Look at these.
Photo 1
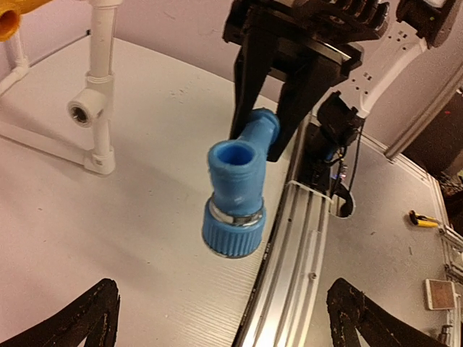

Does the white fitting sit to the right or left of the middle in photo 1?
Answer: left
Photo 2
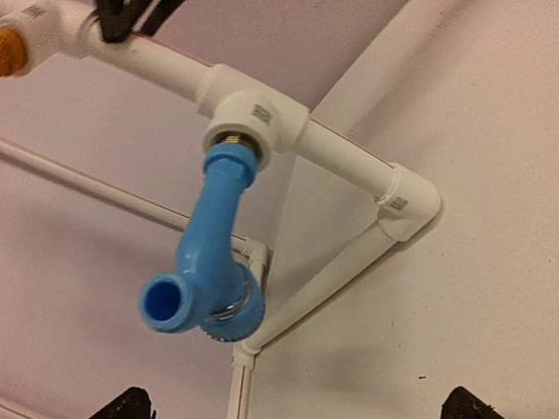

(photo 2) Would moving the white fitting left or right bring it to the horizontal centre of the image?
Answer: left
